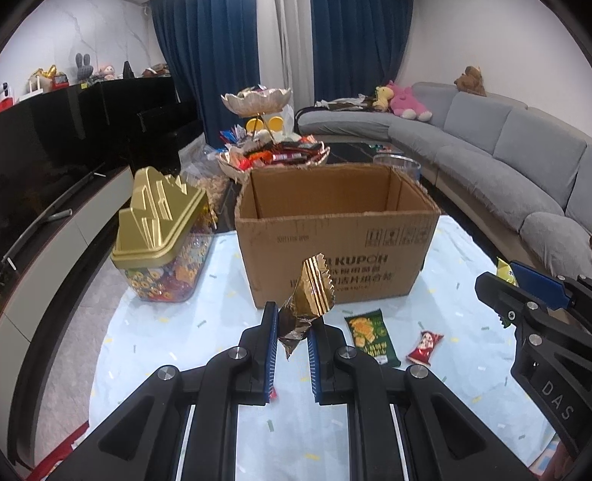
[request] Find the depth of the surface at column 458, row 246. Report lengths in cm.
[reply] 39.5
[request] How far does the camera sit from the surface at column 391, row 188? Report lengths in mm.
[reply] 354
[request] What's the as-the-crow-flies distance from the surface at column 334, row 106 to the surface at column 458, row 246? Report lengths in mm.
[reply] 1864
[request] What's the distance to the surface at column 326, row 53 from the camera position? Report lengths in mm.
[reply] 1932
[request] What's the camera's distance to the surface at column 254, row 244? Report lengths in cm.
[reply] 24.2
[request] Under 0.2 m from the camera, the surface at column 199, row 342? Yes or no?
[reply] No.
